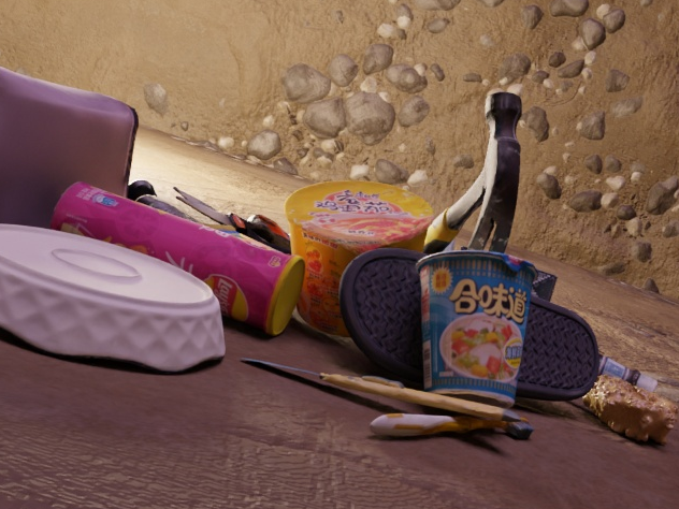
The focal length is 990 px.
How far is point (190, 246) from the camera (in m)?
0.811
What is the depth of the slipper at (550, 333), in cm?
87.8
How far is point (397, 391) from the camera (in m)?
0.714
